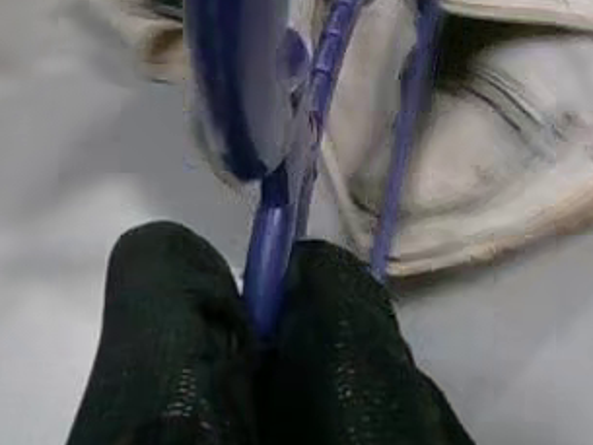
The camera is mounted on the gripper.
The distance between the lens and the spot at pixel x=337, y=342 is 7.2 centimeters.
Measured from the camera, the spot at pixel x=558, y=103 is 27.7 centimeters away.
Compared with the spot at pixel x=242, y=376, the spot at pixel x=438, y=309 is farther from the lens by 16.8 centimeters.
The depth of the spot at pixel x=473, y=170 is 27.0 centimeters.
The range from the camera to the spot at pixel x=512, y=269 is 24.8 centimeters.
